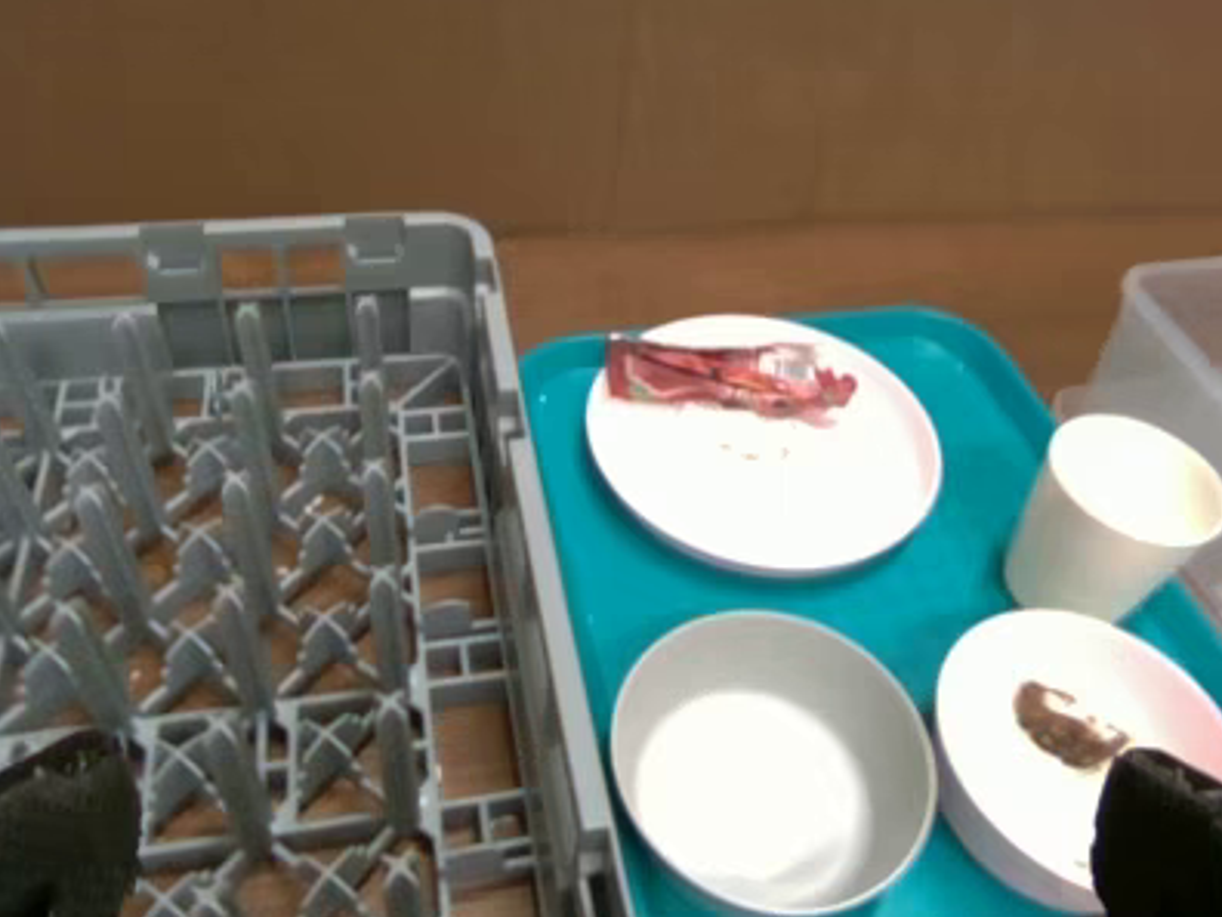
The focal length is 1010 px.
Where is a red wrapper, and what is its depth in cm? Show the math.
Position in the image: (763, 378)
Endpoints: (605, 373), (852, 382)
Size in pixels = sqrt((852 - 605)**2 + (382 - 373)**2) = 247 px
Real size ~ 13.7 cm
Distance = focal length * real size / size in pixels = 1010 * 13.7 / 247 = 56.0 cm
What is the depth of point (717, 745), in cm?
41.4
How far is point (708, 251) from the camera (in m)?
0.687
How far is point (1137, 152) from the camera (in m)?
0.738
